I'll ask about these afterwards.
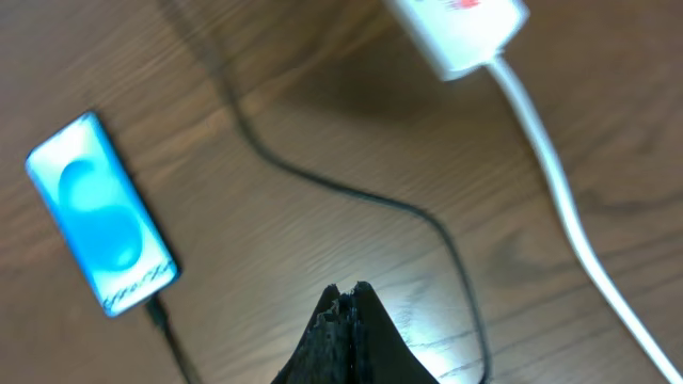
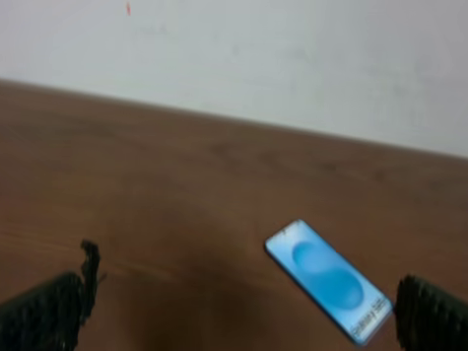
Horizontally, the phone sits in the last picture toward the right.
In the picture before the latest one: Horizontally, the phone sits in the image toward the left.
